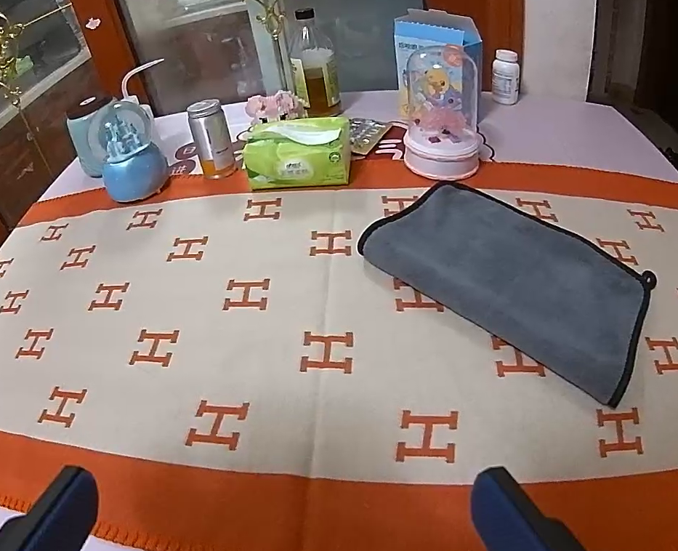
> What distance separates pixel (492, 275) from the camera?
roughly 42.6 centimetres
> In this picture, how far from the camera is pixel (150, 351)?
roughly 41.1 centimetres
> Is it the case that pixel (633, 191) is closer to the camera than pixel (606, 517)? Write 1 for yes and 0 for no.
0
> How much distance lies between pixel (633, 191) and pixel (554, 368), point to point?
roughly 39.0 centimetres
> Roughly how far is pixel (74, 420) from pixel (492, 275) in the actual scene?
roughly 43.4 centimetres
> Out of pixel (433, 491) and pixel (74, 420), which is closer in?
pixel (433, 491)
